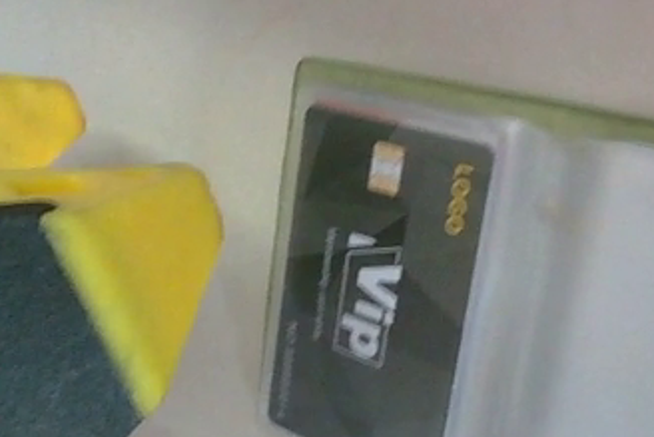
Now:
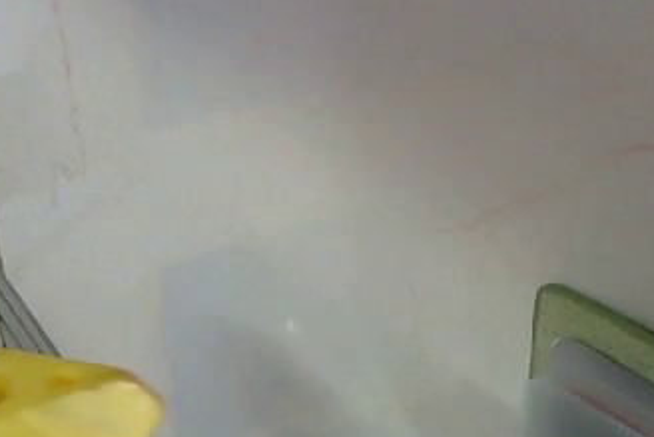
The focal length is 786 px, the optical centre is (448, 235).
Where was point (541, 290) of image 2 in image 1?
[299, 63]
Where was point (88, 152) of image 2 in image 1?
out of view
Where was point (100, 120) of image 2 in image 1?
out of view
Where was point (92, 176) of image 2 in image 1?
out of view
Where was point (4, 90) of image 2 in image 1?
out of view
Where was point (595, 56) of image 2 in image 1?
out of view
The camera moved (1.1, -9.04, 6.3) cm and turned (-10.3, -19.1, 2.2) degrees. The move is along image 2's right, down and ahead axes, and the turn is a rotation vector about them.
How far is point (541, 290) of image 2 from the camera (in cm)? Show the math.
In image 1: (299, 63)
Lens distortion: small
With the camera's turn undone = (299, 63) rotated by (10.3, 19.1, -2.2) degrees = (554, -91)
Parallax in y = -91 - 290 = -381 px
Pixels from centre = -91 - 235 = -326 px
Depth = (focal length × move down - pixels from centre × move ahead) / parallax = (786 × (-9.04) - (-326) × 6.3) / (-381) = (-7105.44 - (-2053.8)) / (-381) = -5051.64 / (-381) = 13.3 cm
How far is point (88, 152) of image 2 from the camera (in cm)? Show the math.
In image 1: out of view, so can't triangulate
Depth ≈ 31.0 cm
